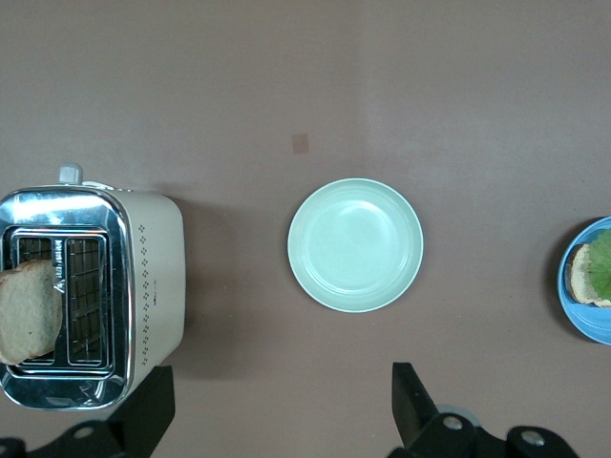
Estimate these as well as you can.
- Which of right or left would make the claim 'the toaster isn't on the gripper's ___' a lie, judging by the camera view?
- left
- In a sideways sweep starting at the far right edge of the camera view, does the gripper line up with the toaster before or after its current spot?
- after
